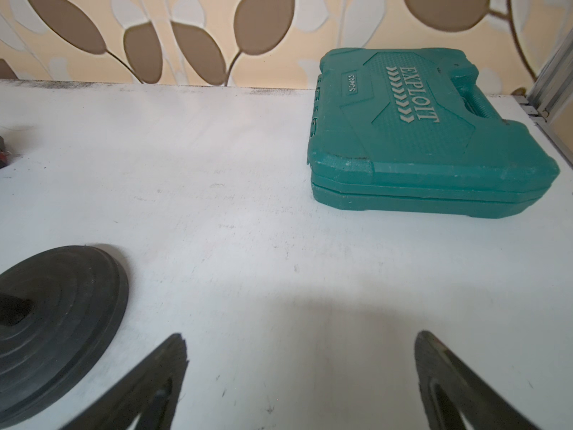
(1) What's the range from the camera to the spot at pixel <48, 247>? (Unit: centimeters)
Solution: 23.0 centimetres.
(2) How much more distant from the viewpoint is the spot at pixel <375, 127> than the spot at pixel <430, 304>? (Unit: centimeters)
Solution: 4.2 centimetres.
(3) The spot at pixel <76, 370> is how far from the camera? (Unit: centimeters)
Solution: 16.0 centimetres.
(4) What's the z-distance of the spot at pixel <120, 46> from the camera? (Unit: centimeters)
Solution: 41.1 centimetres.
(5) Would you say the spot at pixel <15, 47> sits under 20 centimetres away from the camera?
Solution: No.
(6) Calculate the distance from the spot at pixel <76, 370> to the spot at pixel <375, 127>. (Unit: centimeters)
Solution: 27.5 centimetres.
